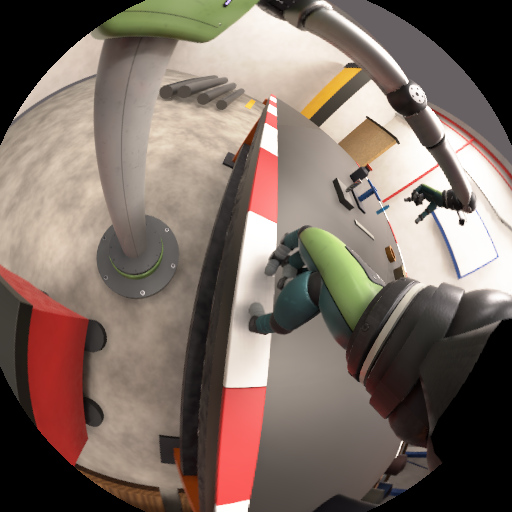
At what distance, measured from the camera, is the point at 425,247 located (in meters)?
2.216

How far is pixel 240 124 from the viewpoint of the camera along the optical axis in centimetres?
219.8

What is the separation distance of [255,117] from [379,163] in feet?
12.976

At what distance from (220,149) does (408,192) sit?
14.298 ft

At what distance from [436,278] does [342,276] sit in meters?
3.886

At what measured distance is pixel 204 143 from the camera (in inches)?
60.87

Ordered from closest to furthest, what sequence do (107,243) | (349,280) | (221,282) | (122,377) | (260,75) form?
(349,280) → (221,282) → (122,377) → (107,243) → (260,75)

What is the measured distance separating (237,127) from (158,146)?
4.779ft

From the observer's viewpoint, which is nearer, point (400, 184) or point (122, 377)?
point (122, 377)

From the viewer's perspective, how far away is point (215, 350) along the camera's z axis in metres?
0.193

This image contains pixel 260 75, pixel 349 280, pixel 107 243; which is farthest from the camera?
pixel 260 75

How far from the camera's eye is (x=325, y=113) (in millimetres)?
2592

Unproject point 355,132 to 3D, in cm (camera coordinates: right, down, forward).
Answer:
(269.0, -333.8, 310.3)

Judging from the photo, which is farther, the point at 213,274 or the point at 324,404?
the point at 213,274

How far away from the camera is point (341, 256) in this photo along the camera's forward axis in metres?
0.090

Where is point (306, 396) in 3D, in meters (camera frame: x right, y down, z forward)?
(0.071, 0.199, 0.172)

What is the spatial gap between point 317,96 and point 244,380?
585.7cm

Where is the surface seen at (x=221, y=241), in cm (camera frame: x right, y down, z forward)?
(-17.7, -7.4, 84.8)

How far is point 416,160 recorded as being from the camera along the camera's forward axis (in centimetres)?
245.8

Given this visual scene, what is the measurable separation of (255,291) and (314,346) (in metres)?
0.129

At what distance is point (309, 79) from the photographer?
283.8 centimetres

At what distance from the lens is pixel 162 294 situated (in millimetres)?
854

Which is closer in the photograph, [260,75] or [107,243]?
[107,243]
